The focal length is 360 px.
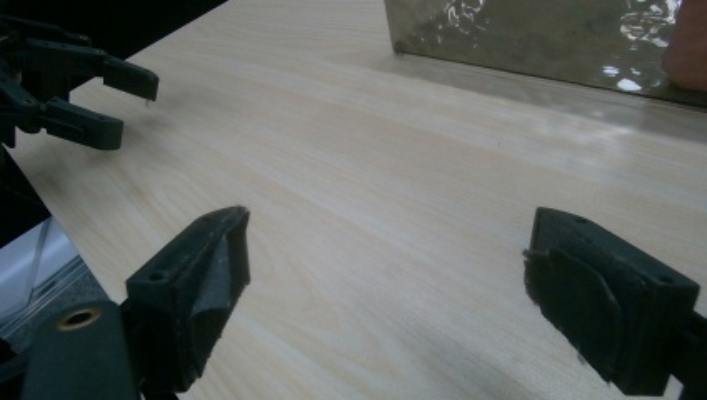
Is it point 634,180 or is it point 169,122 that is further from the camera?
point 169,122

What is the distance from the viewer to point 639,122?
192 mm

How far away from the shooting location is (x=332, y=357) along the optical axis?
148mm

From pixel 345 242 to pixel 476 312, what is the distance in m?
0.070

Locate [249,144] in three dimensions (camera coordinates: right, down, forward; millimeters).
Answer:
(-76, -41, 264)

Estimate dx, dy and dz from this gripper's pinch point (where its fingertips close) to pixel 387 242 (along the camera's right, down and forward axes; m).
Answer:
(0.008, 0.015, 0.067)

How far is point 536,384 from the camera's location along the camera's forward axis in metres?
0.125

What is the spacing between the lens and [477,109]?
0.230m

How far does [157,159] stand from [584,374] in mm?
295

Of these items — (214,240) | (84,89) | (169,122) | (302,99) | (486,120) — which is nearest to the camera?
(214,240)

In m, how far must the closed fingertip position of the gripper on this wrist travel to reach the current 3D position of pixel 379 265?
0.064

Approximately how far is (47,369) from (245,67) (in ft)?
1.139

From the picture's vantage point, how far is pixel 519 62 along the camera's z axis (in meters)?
0.232

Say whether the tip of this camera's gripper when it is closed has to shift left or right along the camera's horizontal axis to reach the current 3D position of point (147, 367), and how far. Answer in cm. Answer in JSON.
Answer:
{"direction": "left", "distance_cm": 4.7}

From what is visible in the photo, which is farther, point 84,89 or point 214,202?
point 84,89

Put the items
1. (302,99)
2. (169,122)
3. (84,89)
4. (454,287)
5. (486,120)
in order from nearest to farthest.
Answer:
(454,287)
(486,120)
(302,99)
(169,122)
(84,89)

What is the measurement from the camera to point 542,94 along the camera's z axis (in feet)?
0.737

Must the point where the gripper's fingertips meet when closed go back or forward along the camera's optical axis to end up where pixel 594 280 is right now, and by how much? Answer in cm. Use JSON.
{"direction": "back", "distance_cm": 4.0}

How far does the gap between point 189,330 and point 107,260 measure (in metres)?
0.190

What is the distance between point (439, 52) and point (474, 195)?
0.135 meters

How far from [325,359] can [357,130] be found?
0.149 metres

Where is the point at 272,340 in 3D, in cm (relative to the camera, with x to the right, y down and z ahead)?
(-3.5, 6.2, 15.9)

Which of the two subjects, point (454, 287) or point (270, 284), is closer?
point (454, 287)

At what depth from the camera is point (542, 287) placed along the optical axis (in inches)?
3.49

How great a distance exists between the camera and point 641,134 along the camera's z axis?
0.186 metres

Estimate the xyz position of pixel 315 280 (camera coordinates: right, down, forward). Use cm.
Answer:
(-1.8, 3.9, 17.4)

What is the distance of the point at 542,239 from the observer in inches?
3.51
